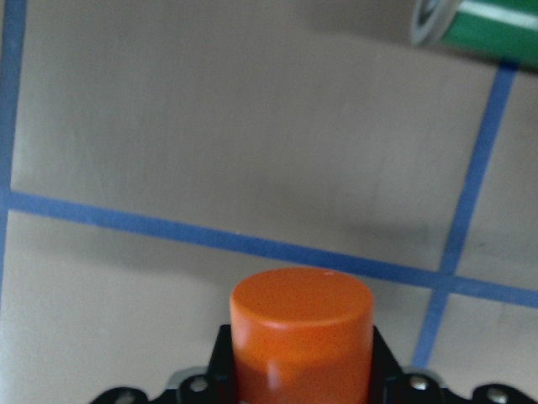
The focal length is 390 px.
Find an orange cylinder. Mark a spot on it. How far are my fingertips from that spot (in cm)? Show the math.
Where the fingertips would meet: at (301, 343), depth ~ 16.0 cm
Orange cylinder: at (303, 320), depth ~ 12.0 cm
Forward = object depth - fingertip depth = 12.0 - 16.0 = -4.0 cm
Right of the fingertips ~ -0.2 cm
Down from the fingertips ~ -2.2 cm
Total distance = sqrt(forward**2 + right**2 + down**2) = sqrt((-4.0)**2 + (-0.2)**2 + (-2.2)**2) = 4.6 cm
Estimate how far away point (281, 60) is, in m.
0.192
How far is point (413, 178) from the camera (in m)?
0.204
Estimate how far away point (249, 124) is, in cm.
19.7
